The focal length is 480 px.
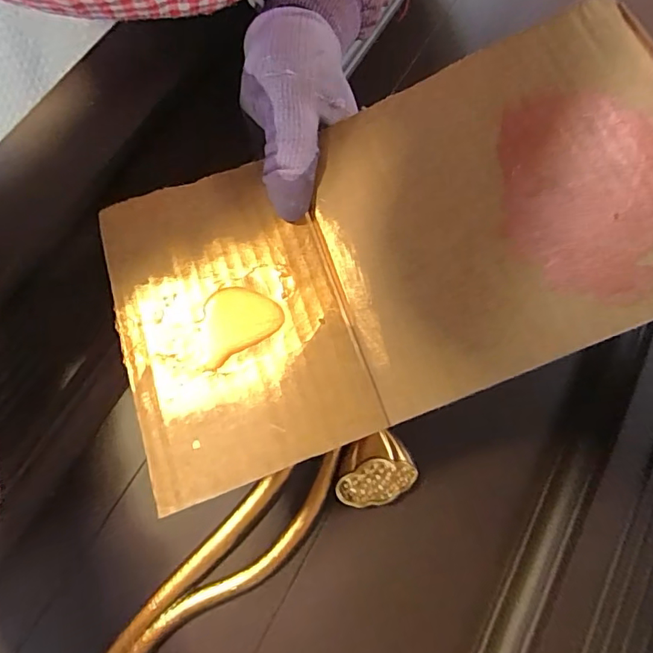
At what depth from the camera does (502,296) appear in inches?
8.53

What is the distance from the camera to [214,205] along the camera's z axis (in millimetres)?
257

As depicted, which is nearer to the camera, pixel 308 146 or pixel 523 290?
pixel 523 290

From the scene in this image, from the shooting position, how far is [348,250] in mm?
240

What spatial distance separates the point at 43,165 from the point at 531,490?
14.79 inches

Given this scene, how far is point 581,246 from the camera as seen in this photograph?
207 mm

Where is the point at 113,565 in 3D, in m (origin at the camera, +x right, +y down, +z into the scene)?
(-0.122, 0.135, 0.312)

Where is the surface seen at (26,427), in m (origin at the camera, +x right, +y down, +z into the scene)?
(-0.176, 0.056, 0.308)

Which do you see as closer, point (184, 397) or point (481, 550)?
point (184, 397)

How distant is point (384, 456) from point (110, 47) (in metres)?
0.341

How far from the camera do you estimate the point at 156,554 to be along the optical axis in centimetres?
31.1

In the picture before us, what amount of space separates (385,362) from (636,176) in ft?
0.470

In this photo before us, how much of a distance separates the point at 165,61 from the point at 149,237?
0.161 meters

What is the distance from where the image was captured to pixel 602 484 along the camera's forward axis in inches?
10.40

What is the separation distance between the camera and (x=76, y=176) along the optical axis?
0.328 m

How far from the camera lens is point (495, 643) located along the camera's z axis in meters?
0.274

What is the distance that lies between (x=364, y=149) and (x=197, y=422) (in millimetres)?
159

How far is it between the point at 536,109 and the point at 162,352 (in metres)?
0.216

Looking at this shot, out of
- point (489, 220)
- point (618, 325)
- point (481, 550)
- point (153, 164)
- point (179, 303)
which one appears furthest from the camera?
point (153, 164)

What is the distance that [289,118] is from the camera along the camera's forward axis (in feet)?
0.768

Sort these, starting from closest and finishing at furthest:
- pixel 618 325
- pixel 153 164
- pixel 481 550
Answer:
pixel 618 325
pixel 481 550
pixel 153 164

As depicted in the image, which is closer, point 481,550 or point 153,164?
point 481,550

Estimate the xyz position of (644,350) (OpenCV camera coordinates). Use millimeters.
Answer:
(195, 13, 284)
